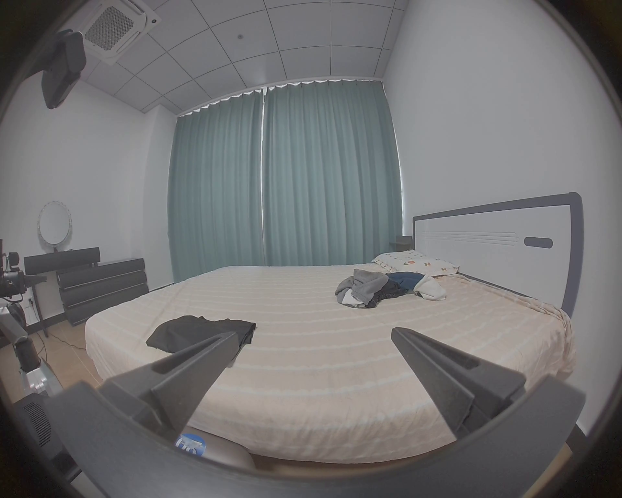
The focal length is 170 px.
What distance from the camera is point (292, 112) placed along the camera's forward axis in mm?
1823

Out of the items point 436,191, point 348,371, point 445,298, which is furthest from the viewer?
point 436,191

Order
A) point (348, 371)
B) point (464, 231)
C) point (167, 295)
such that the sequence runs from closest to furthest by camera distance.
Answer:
point (348, 371) → point (167, 295) → point (464, 231)

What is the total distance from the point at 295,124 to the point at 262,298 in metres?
2.106

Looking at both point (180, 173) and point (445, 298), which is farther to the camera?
point (180, 173)

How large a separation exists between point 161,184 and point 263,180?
5.486ft

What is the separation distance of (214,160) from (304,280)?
2.101m

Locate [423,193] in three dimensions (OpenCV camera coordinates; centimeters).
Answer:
(106.0, -52.0, 134.6)

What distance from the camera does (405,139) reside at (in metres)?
1.499

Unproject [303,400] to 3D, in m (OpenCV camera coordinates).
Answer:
(-0.014, 0.295, 0.262)

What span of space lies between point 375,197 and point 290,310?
1690 millimetres

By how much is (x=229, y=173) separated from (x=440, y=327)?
2.483 meters

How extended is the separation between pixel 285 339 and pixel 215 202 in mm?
2153

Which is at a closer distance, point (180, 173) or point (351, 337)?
point (351, 337)

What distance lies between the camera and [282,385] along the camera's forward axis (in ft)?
0.974

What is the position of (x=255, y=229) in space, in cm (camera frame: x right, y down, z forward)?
(-67.7, -24.4, 201.9)

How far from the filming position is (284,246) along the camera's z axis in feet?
6.583

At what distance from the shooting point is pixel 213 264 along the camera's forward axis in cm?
211.4

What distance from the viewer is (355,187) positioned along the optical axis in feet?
6.110

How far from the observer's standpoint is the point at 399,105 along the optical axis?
1.423 meters

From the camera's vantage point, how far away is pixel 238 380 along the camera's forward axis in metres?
0.303

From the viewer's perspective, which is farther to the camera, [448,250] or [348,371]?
[448,250]

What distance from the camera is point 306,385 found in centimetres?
29.8
